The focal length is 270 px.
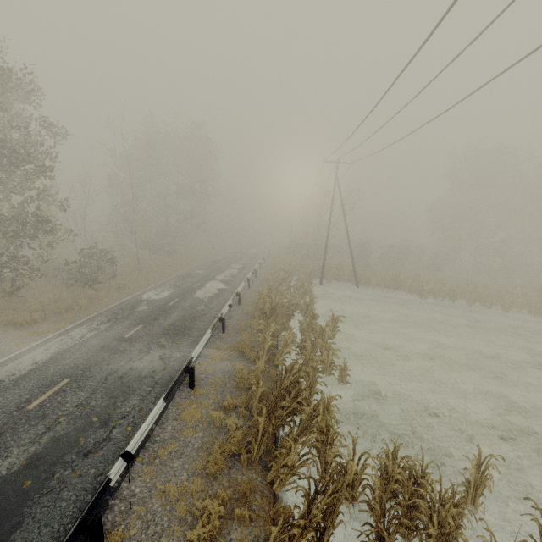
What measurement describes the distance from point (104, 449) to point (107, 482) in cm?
182

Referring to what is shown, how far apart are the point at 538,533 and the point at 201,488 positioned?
7664 millimetres

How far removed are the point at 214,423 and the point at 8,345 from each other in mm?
11084

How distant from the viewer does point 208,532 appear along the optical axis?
17.0ft

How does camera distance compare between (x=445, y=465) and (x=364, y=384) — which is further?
(x=364, y=384)

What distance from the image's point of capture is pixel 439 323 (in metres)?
19.0

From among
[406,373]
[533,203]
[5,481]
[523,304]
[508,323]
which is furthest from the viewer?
[533,203]

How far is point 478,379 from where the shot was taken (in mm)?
12383

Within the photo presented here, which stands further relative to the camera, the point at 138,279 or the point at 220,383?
the point at 138,279

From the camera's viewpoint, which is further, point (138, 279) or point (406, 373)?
point (138, 279)

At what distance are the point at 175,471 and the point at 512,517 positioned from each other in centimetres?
812

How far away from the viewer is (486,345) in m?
15.9

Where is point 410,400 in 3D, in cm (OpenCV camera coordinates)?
(548, 512, 1066)

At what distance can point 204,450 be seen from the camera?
726 centimetres

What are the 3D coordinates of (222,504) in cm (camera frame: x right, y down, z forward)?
(-106, 508, 590)

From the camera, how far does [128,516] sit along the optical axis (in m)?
5.57

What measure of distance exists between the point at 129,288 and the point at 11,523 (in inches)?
748

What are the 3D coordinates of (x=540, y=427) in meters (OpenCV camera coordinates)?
(9.46, 5.48, 9.51)

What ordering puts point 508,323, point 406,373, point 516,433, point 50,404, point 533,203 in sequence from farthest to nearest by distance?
point 533,203, point 508,323, point 406,373, point 516,433, point 50,404
